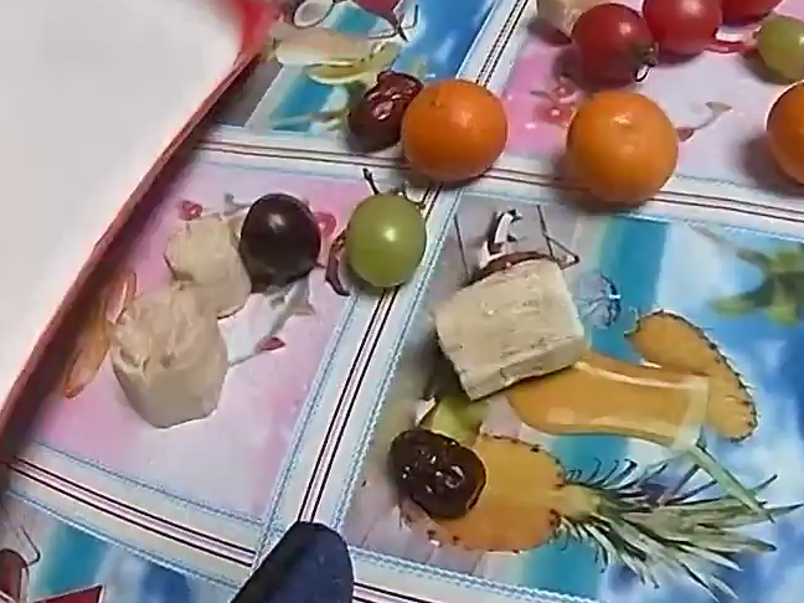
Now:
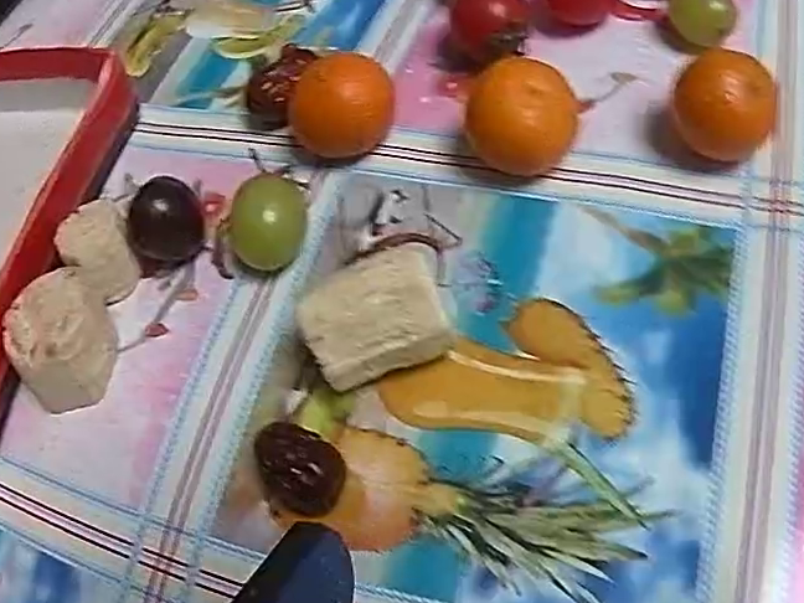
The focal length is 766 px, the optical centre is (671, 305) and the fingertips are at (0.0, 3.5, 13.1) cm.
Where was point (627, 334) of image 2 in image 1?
[743, 344]
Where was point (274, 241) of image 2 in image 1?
[395, 258]
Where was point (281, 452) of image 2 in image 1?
[422, 457]
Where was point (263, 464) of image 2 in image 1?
[401, 470]
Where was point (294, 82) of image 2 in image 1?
[403, 107]
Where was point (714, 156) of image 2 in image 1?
out of view
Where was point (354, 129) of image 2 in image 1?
[470, 153]
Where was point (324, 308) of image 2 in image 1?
[463, 318]
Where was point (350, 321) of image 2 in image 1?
[489, 330]
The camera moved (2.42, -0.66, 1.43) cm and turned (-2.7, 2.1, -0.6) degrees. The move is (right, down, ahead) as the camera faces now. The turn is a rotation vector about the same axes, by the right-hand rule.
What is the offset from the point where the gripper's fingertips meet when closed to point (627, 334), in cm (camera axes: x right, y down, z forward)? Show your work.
Match in image 1: (743, 344)
Lens distortion: small
Corrected for the turn = (743, 344) rotated by (2.7, -2.1, 0.6) degrees = (714, 308)
Parallax in x = 714 - 627 = 87 px
Pixels from centre = 714 - 671 = 43 px
Depth = (focal length * move right - pixels from centre * move ahead) / parallax = (766 * 2.42 - 43 * 1.43) / 87 = (1853.72 - 61.49) / 87 = 1792.23 / 87 = 20.6 cm
Right of the camera = (x - centre x) * depth / focal length = (627 - 671) * 20.6 / 766 = -1.2 cm
Down from the camera = (y - centre y) * depth / focal length = (334 - 305) * 20.6 / 766 = 0.8 cm
From the fingertips = (right, down, depth) - fingertips = (-1.2, 0.8, 20.6) - (0.0, 3.5, 13.1) = (-1.2, -2.7, 7.5) cm
Between the fingers? no
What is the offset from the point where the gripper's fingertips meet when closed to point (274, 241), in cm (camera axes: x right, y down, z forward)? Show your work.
Match in image 1: (395, 258)
Lens distortion: too large to triangulate
Depth ≈ 19.0 cm
Right of the camera ≈ -10.9 cm
Down from the camera ≈ -1.8 cm
From the fingertips = (right, down, depth) - fingertips = (-10.9, -1.8, 19.0) - (0.0, 3.5, 13.1) = (-10.9, -5.3, 5.9) cm
Between the fingers? no
